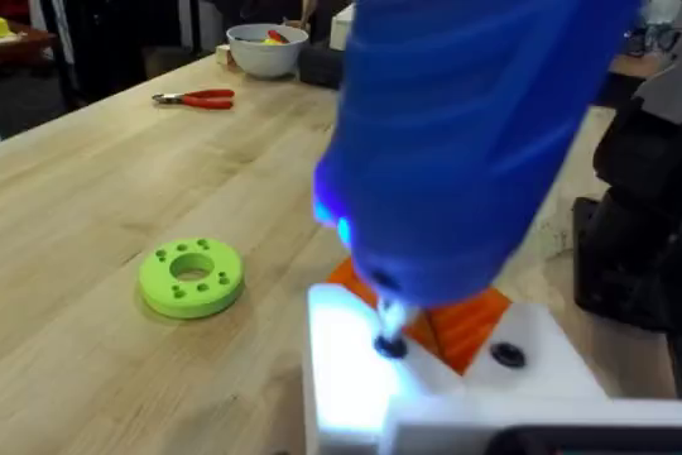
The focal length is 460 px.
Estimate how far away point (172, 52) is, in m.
2.29
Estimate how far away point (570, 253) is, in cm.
47.2
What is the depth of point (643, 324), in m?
0.39
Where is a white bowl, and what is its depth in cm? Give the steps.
Location: (267, 48)
Edges: (230, 50), (299, 50)
Size in pixels = 299 − 230 = 69 px
Physical size ≈ 12.7 cm
Depth = focal length × physical size ÷ size in pixels = 460 × 12.7 ÷ 69 = 84.7 cm
